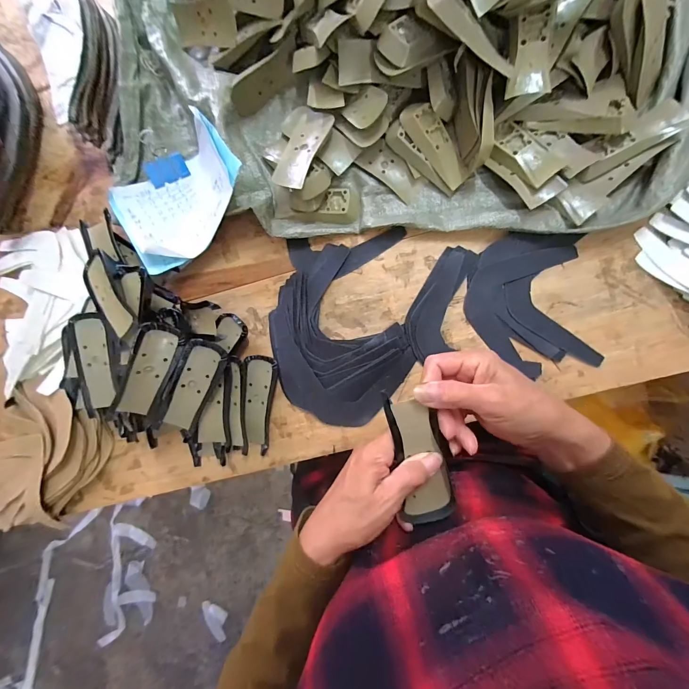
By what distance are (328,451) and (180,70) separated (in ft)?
1.705

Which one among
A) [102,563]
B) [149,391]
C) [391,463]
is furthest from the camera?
[102,563]

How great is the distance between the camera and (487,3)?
1.034 feet

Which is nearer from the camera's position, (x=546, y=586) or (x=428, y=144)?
(x=546, y=586)

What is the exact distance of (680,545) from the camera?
0.246m

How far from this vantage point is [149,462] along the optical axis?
412mm

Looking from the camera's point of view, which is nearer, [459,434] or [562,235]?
[459,434]

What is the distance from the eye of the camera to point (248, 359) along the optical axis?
15.54 inches

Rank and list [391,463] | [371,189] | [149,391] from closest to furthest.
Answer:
[391,463] → [149,391] → [371,189]

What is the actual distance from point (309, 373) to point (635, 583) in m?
0.308

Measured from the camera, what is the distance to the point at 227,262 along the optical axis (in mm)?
423

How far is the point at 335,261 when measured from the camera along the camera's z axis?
0.404m

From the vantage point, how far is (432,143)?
14.61 inches

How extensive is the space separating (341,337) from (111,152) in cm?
39.3

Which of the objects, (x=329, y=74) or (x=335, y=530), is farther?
(x=329, y=74)

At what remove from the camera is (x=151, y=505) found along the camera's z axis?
3.719ft

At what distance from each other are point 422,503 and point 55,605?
162.0 centimetres

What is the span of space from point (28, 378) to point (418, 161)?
56.6 cm

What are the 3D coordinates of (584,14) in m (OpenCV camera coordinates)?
(0.250, -0.344, 0.332)

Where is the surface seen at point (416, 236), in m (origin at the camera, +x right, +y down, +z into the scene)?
(0.090, -0.135, 0.398)

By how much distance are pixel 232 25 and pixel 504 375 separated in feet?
1.705

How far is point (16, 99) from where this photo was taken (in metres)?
0.441

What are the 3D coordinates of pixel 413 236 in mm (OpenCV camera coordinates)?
(86, -136, 400)
